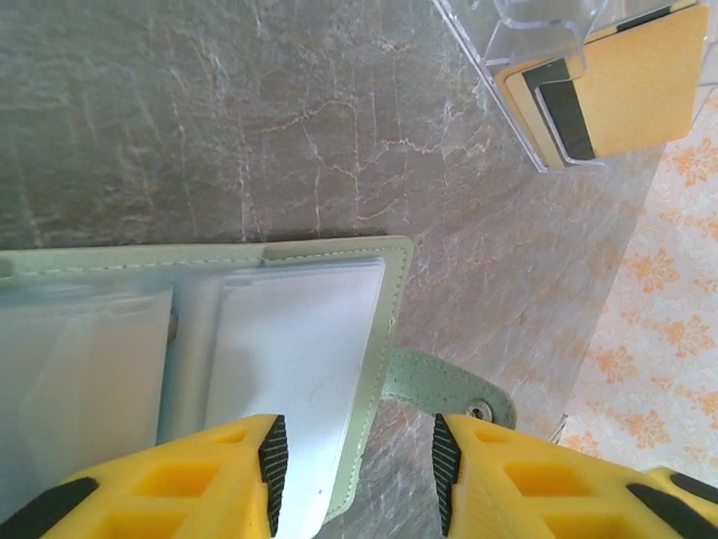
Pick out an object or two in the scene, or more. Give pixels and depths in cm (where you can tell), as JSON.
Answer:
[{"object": "clear acrylic stand", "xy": [527, 45]}, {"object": "card holder", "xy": [387, 326], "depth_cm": 14.5}, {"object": "snap strap", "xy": [449, 387]}]

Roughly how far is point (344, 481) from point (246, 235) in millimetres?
103

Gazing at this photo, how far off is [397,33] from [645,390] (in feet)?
2.118

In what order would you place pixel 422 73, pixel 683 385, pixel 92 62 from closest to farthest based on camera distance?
pixel 92 62 → pixel 422 73 → pixel 683 385

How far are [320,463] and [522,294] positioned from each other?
17.9 cm

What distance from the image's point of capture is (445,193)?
155 mm

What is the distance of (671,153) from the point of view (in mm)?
546

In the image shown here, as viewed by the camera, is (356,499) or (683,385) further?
(683,385)

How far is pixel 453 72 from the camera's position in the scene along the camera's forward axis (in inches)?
5.26

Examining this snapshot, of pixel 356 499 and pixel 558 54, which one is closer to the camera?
pixel 558 54

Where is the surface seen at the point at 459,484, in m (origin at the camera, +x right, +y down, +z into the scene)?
(0.018, 0.035, 0.073)

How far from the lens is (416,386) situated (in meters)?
0.159

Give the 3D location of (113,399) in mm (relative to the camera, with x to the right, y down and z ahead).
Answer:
(-40, 22, 74)

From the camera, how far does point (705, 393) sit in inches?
21.54

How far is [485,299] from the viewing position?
0.220 metres

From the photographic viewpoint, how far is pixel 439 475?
88mm

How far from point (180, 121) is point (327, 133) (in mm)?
36

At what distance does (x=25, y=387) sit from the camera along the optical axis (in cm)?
6.4
